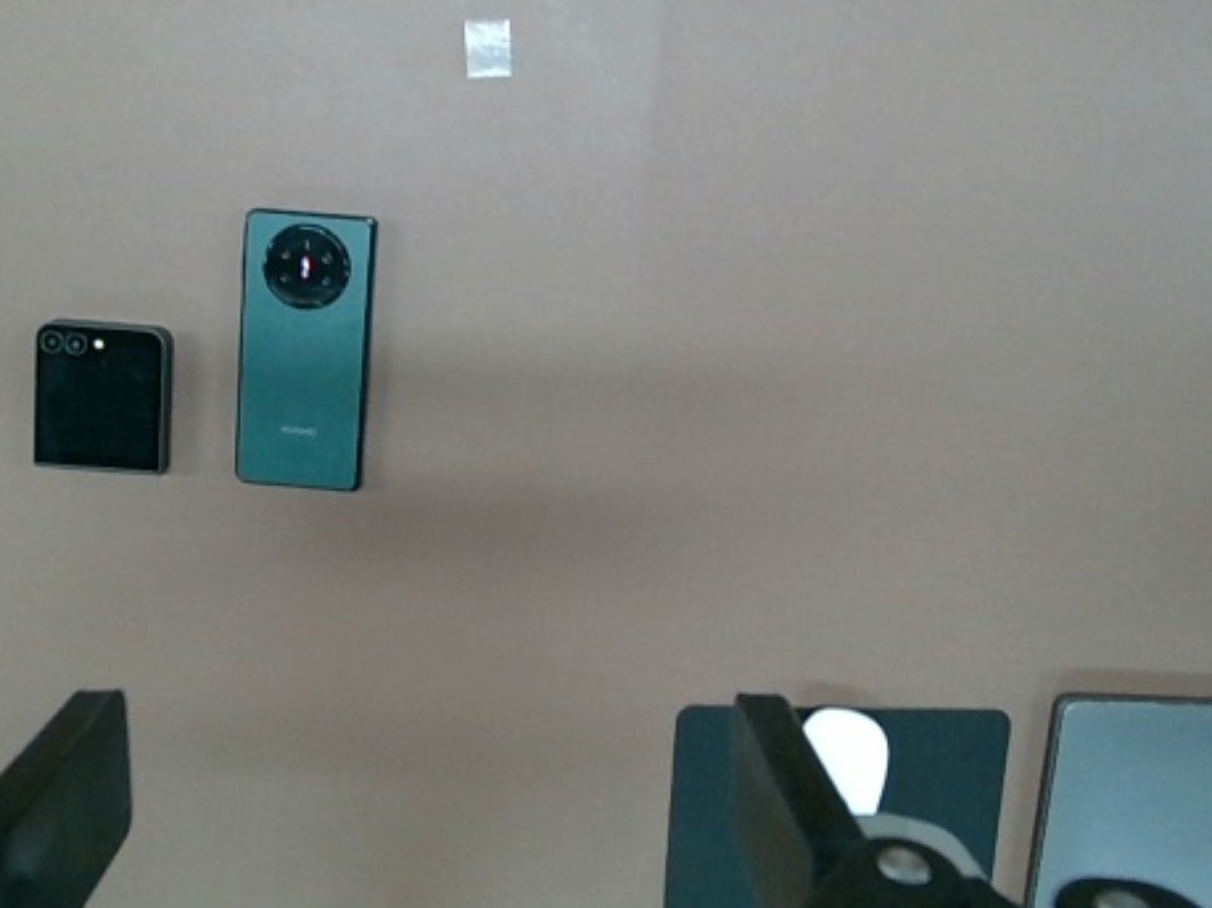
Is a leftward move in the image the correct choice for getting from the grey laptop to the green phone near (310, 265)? yes
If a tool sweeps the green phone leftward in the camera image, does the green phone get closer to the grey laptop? no
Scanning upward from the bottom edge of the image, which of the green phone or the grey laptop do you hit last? the green phone
